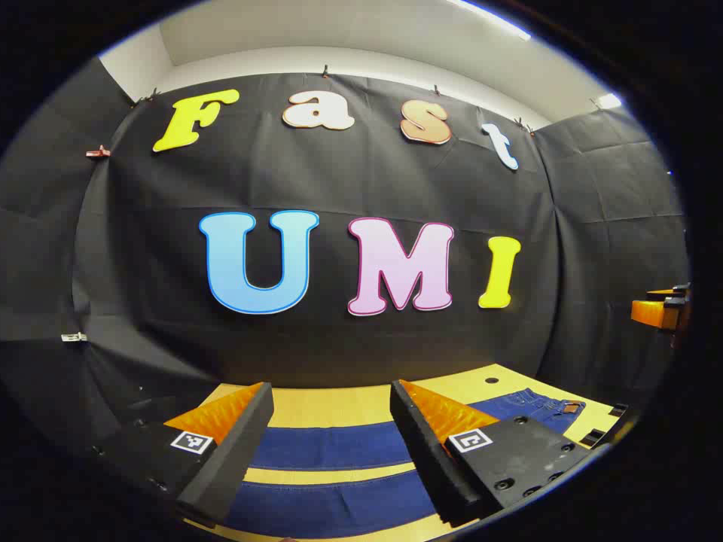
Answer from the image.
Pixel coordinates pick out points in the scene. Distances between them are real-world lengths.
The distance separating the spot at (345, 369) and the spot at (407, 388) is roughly 24.6 in.
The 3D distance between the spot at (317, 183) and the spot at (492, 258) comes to 25.8 in.
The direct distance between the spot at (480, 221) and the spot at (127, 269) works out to 47.5 in.
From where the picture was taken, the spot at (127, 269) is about 19.6 in away.
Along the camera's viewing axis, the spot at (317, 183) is 25.1 in out.
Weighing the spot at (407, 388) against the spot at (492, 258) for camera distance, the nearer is the spot at (407, 388).
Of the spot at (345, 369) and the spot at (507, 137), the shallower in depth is the spot at (345, 369).
